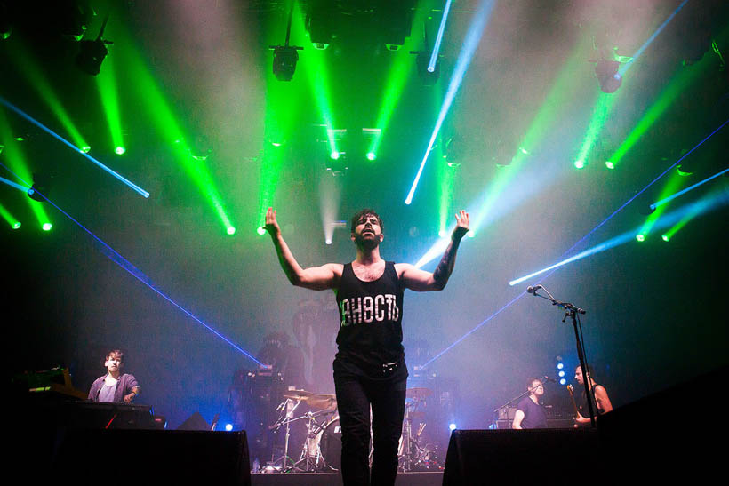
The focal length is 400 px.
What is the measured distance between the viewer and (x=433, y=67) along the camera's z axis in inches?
265

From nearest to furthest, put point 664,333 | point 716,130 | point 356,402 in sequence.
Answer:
1. point 356,402
2. point 716,130
3. point 664,333

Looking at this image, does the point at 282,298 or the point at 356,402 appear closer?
the point at 356,402

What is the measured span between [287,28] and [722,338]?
1004 cm

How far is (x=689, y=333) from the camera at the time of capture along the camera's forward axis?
28.3 feet

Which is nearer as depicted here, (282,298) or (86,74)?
(86,74)

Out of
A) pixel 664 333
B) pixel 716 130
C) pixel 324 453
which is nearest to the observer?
pixel 324 453

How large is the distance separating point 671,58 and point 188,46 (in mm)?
8170

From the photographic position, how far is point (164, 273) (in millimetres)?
10977

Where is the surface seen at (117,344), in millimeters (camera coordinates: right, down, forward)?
(-6278, 2579, 10109)

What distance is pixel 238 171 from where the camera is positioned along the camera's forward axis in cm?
1013

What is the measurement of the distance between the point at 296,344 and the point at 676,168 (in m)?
9.97

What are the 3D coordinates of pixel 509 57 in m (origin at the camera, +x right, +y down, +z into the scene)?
(2.51, -3.21, 6.87)

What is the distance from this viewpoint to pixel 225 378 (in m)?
10.4

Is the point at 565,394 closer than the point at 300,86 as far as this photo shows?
No

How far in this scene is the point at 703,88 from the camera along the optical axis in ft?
23.4

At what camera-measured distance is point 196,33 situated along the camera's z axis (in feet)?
21.4

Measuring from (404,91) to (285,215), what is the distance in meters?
5.46

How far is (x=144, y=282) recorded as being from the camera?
35.2 ft

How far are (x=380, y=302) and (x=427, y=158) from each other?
732 cm

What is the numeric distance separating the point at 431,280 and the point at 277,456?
275 inches

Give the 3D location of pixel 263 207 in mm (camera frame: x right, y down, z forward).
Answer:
(-2820, -994, 11102)

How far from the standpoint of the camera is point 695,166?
324 inches
